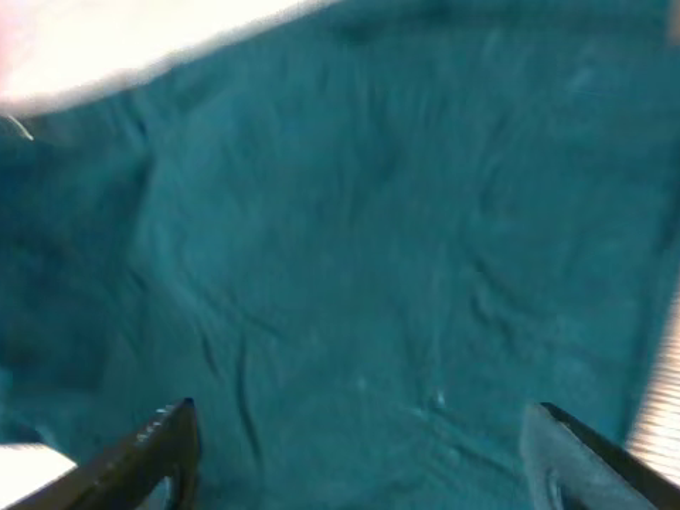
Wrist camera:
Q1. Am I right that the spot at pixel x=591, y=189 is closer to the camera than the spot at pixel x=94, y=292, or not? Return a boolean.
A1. True

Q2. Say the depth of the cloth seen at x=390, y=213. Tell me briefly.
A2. Somewhere near 8.4 inches.

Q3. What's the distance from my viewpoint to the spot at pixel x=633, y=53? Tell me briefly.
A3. 6.1 inches from the camera.

